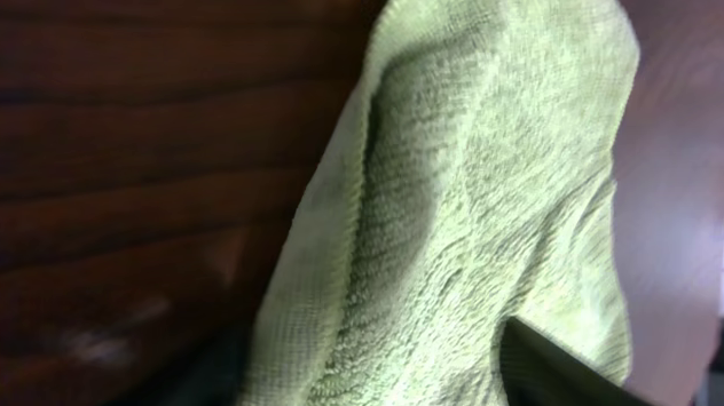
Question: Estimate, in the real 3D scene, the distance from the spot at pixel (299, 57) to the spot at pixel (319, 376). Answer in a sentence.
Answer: The spot at pixel (299, 57) and the spot at pixel (319, 376) are 0.087 metres apart.

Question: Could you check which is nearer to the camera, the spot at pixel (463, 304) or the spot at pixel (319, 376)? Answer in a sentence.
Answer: Between the spot at pixel (463, 304) and the spot at pixel (319, 376), the one that comes first in depth is the spot at pixel (319, 376).

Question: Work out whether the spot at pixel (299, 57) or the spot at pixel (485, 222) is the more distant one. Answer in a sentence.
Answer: Of the two, the spot at pixel (299, 57) and the spot at pixel (485, 222), the farther is the spot at pixel (485, 222).

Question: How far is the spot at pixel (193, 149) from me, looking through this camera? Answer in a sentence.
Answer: In camera coordinates, the spot at pixel (193, 149) has a depth of 0.092 metres.

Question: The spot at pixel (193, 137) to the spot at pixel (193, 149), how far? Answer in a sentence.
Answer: The spot at pixel (193, 137) and the spot at pixel (193, 149) are 0.003 metres apart.

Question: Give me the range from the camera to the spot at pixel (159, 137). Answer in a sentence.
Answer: Looking through the camera, the spot at pixel (159, 137) is about 0.087 metres away.

